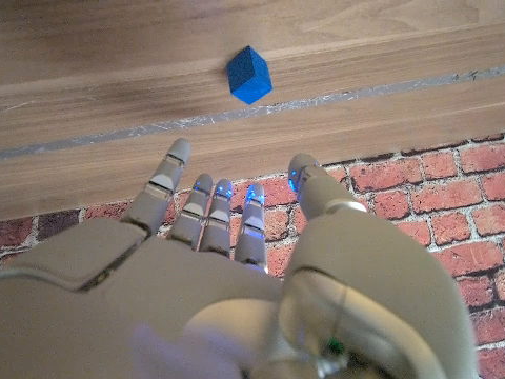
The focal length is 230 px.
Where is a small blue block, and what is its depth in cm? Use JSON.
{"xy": [246, 67], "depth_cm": 18.0}
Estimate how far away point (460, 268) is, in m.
0.528
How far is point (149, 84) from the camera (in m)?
0.198
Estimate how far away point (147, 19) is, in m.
0.145
